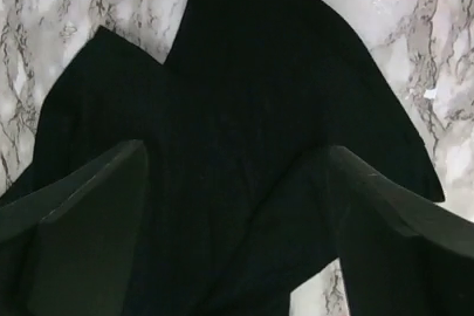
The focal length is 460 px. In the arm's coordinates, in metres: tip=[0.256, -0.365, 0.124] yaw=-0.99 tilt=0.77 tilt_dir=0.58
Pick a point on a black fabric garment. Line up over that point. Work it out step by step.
Black fabric garment: pixel (267, 77)
Spot straight below the gripper: (236, 115)
Gap right in the picture ≈ 0.017 m
Gap up in the picture ≈ 0.020 m
Picture right, in the arm's axes = (cos(yaw), sin(yaw)) = (cos(-0.99), sin(-0.99)) = (0.549, -0.836)
Picture up, in the arm's axes = (-sin(yaw), cos(yaw)) = (0.836, 0.549)
Move = gap right * picture right + gap up * picture up = 0.017 * (0.549, -0.836) + 0.020 * (0.836, 0.549) = (0.026, -0.003) m
Goal = tip + move = (0.256, -0.365) + (0.026, -0.003) = (0.282, -0.368) m
Distance to move = sqrt(0.026^2 + (-0.003)^2) = 0.026 m
Already lined up (within 0.02 m)? 0.026 >= 0.02, so no
